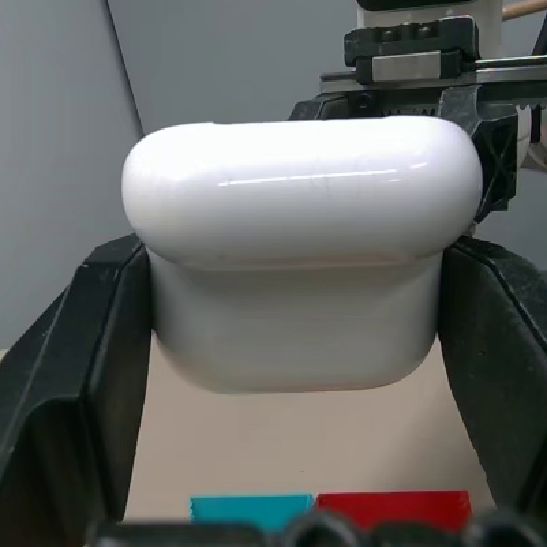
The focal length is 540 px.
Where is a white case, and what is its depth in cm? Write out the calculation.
Location: (302, 251)
Opposite edges: (150, 261), (442, 251)
Size in the image = √((442 − 150)² + (261 − 251)²) = 292 px
Actual size ≈ 4.5 cm
Distance from the camera = focal length × actual size ÷ size in the image = 540 × 4.5 ÷ 292 = 8.3 cm
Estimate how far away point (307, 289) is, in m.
0.085
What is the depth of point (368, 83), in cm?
15.4
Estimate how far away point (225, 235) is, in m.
0.074
